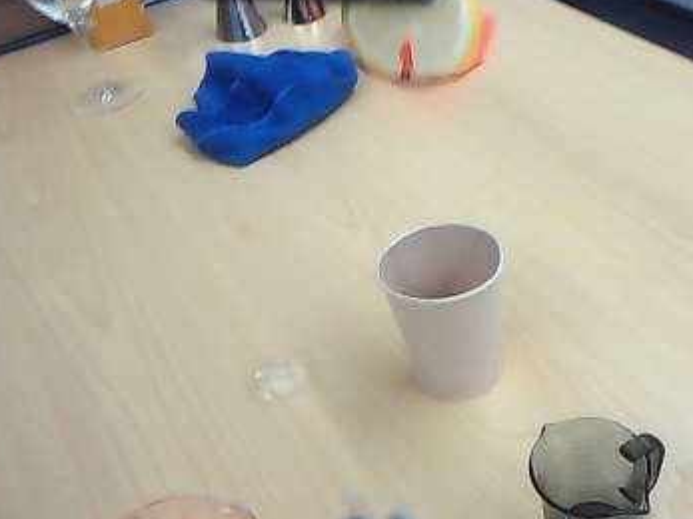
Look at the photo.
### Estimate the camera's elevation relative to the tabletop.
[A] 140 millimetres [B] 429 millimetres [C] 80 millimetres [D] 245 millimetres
B

